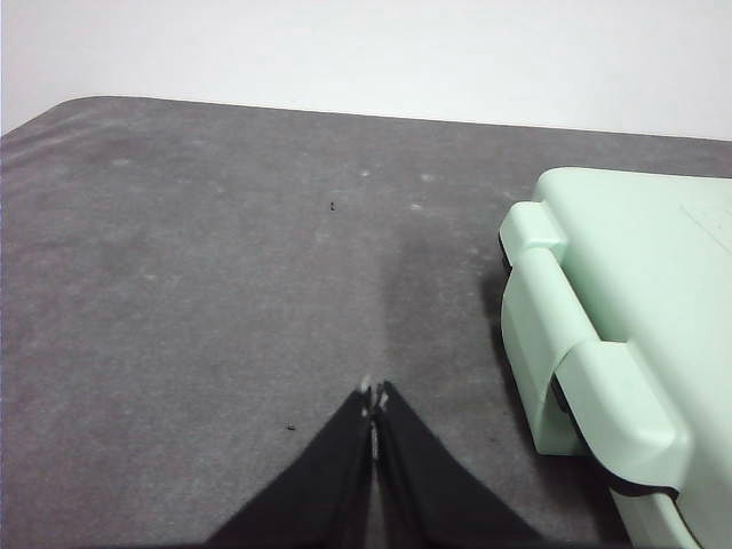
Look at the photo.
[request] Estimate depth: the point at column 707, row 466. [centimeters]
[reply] Roughly 16.1 cm.
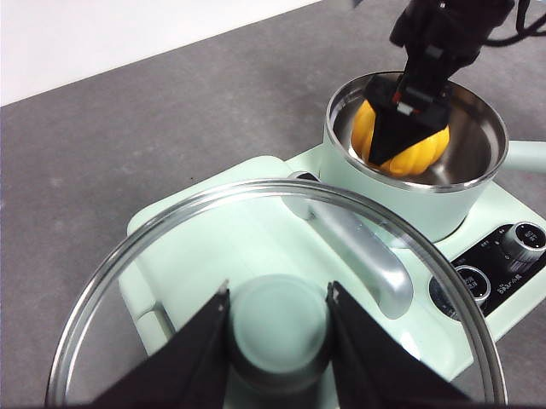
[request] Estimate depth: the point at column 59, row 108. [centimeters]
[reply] Roughly 57.2 cm.
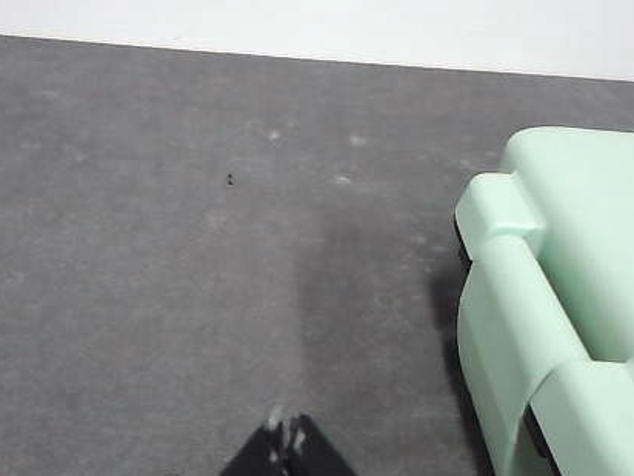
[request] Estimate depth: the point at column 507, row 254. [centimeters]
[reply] Roughly 26.6 cm.
